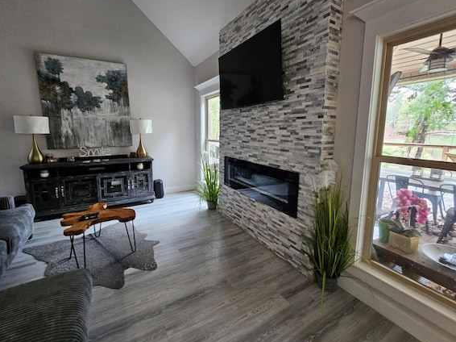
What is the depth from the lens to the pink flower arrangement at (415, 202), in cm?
164.9
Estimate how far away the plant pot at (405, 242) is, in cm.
170.5
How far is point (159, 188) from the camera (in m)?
4.39
